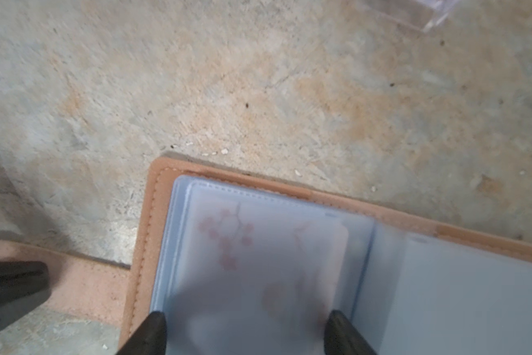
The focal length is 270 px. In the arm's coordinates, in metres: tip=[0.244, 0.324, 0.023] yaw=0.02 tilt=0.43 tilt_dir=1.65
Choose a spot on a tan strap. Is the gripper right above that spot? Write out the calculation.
Tan strap: at (84, 284)
Where the gripper would land: (244, 323)
Error right in the picture ≈ -0.063 m
Error up in the picture ≈ 0.008 m
Picture right, in the arm's axes = (cos(yaw), sin(yaw)) = (cos(0.02), sin(0.02)) = (1.000, 0.020)
Picture up, in the arm's axes = (-sin(yaw), cos(yaw)) = (-0.020, 1.000)
Move = error right × picture right + error up × picture up = -0.063 × (1.000, 0.020) + 0.008 × (-0.020, 1.000) = (-0.063, 0.007) m
Target = tip + move = (0.244, 0.324) + (-0.063, 0.007) = (0.181, 0.331) m
Length of the move = √((-0.063)² + 0.007²) = 0.063 m
Lined up (within 0.02 m)? 0.063 ≥ 0.02, so no
